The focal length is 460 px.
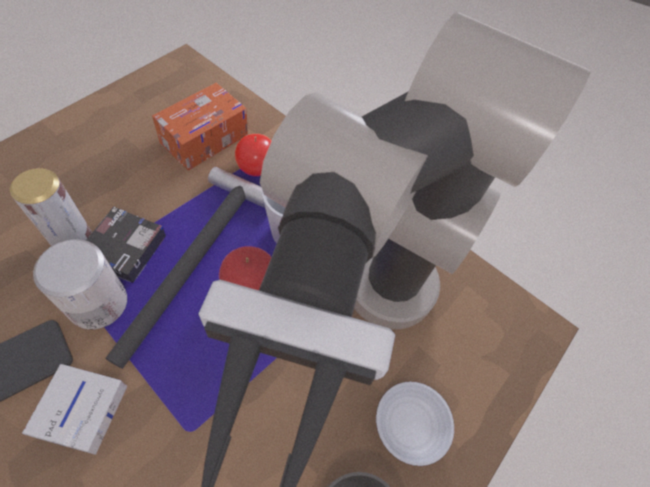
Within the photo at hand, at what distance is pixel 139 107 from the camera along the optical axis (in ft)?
2.626

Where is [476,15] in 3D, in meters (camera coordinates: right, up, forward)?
(0.824, 1.244, 2.481)

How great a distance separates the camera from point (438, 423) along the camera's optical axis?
571 mm

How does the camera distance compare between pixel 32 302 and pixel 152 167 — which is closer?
pixel 32 302

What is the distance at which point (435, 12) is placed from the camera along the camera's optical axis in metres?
2.452

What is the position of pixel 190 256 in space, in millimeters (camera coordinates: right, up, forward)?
(-187, -17, 633)

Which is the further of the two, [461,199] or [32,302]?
[32,302]

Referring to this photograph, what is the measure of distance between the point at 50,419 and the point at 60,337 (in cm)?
10.6

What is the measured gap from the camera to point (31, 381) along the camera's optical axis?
0.545 m

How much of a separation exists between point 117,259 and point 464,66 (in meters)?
0.500

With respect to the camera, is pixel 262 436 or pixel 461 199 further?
pixel 262 436

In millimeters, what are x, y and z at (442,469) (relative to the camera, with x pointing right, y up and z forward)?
(142, -274, 551)

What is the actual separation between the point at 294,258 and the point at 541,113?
199mm

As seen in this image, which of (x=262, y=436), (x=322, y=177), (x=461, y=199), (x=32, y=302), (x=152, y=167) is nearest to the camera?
(x=322, y=177)

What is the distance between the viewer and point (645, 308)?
163.8 cm

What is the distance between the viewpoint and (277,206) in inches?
26.73

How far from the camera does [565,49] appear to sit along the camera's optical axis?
2402mm

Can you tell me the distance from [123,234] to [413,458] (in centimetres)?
48.0

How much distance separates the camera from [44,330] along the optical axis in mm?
578

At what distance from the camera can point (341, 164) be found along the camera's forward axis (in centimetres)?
33.9

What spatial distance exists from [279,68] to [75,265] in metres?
1.777

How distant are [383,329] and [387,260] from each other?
0.252 meters

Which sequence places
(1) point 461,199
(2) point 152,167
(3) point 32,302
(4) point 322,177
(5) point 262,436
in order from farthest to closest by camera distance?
1. (2) point 152,167
2. (3) point 32,302
3. (5) point 262,436
4. (1) point 461,199
5. (4) point 322,177
